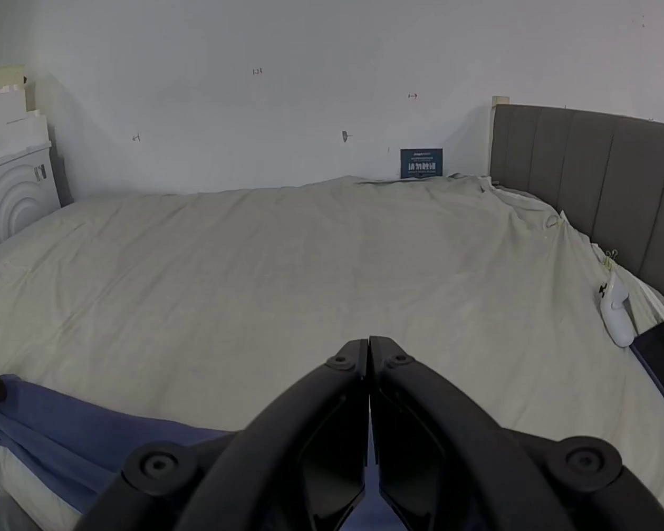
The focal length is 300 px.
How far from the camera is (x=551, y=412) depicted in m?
0.252

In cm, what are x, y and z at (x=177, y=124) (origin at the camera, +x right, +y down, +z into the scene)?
(-68.7, -56.5, 109.2)

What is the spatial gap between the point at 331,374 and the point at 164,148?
1.405 metres

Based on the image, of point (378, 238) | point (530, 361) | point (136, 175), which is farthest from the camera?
point (136, 175)

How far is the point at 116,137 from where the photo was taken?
113.0 centimetres

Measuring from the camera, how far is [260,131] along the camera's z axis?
1095 mm

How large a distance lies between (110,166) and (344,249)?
4.452ft

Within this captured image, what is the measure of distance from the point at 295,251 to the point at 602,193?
25.93 inches

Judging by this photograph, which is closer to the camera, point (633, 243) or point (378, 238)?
point (633, 243)

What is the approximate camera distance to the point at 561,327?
343mm

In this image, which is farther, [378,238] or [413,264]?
[378,238]

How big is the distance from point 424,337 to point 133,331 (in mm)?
456

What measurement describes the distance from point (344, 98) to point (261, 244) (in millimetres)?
703

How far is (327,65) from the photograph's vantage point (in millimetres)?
952

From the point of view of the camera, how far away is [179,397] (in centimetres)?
33.6

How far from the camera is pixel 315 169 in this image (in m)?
1.162

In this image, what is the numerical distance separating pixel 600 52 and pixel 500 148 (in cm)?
86.9

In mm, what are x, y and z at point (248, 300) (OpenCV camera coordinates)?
(-141, 61, 499)

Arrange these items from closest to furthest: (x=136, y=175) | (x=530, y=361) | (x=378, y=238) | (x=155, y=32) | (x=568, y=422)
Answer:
(x=568, y=422)
(x=530, y=361)
(x=378, y=238)
(x=155, y=32)
(x=136, y=175)

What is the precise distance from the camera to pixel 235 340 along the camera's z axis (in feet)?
1.383

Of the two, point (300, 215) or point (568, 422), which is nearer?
point (568, 422)

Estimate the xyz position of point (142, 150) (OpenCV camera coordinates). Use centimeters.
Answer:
(-90.2, -48.3, 115.5)

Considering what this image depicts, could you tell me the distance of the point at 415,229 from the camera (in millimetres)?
662
